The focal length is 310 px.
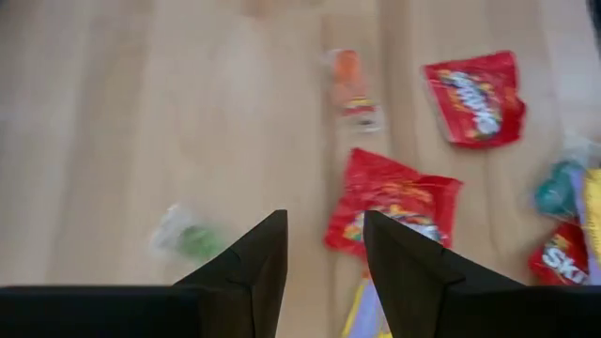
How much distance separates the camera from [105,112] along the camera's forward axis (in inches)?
8.93

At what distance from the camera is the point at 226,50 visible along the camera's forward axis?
0.793ft

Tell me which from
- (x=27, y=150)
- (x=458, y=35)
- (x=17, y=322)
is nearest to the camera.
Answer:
(x=17, y=322)

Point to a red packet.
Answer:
(394, 211)

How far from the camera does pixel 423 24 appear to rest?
251 millimetres

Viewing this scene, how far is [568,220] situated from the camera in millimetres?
205

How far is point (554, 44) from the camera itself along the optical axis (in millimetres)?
250

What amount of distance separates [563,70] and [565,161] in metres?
0.082

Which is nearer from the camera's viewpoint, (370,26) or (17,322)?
(17,322)

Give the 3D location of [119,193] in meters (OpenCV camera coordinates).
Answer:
(-0.129, 0.015, 0.212)

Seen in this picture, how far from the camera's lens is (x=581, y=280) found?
0.191m

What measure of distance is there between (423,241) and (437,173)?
15.7cm

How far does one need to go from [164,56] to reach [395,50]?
18.5cm

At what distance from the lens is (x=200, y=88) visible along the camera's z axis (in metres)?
0.233

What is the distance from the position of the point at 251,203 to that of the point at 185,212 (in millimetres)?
46

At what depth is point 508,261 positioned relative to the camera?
0.207 metres

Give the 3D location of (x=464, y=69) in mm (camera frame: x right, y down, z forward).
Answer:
(125, -80, 235)

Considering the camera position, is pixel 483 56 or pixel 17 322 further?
pixel 483 56
